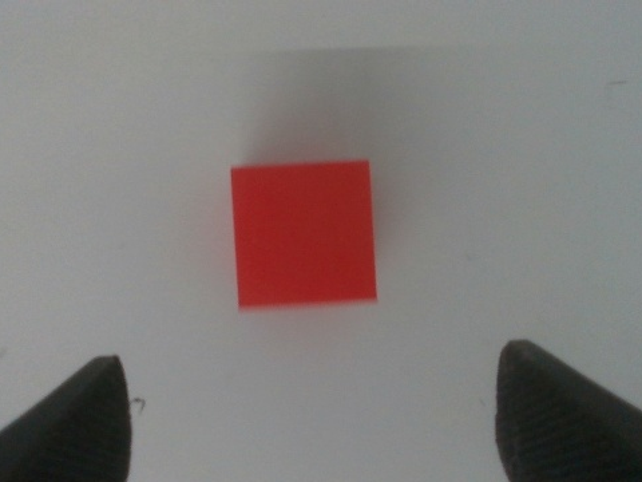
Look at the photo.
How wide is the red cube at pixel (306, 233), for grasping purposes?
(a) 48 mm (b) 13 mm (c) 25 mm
(a)
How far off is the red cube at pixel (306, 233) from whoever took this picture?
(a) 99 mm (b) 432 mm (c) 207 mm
(c)
